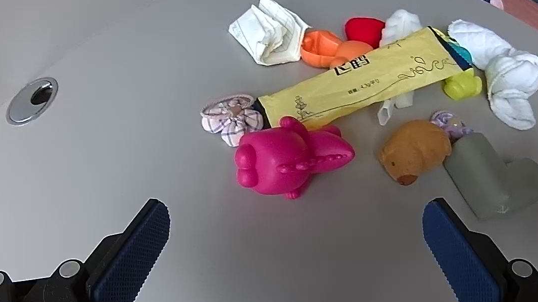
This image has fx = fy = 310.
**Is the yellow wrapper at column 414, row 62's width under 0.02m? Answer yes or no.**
no

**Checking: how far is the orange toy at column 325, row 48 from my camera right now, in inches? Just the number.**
10.1

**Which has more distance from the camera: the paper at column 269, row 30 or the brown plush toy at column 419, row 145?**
paper

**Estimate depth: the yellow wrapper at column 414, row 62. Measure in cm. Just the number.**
19.0

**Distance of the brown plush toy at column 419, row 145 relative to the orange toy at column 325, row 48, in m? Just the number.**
0.120

